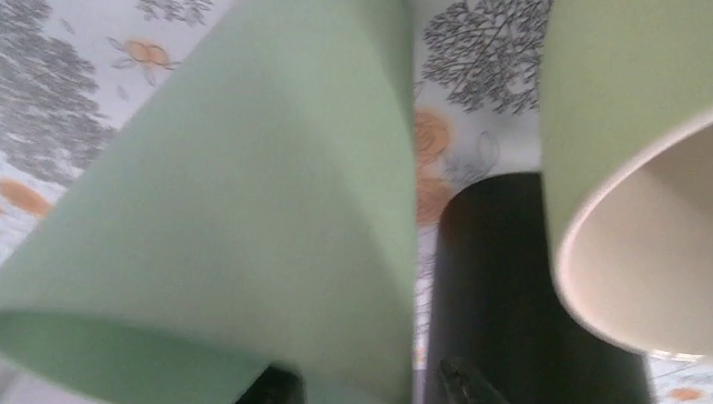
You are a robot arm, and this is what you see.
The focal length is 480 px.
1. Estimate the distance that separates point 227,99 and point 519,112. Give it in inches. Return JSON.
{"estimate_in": 5.0}
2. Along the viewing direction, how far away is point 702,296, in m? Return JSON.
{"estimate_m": 0.111}
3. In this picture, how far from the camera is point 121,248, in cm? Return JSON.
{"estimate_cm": 7.5}
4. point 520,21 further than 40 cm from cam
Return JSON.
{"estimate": false}
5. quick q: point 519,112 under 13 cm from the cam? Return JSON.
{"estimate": false}
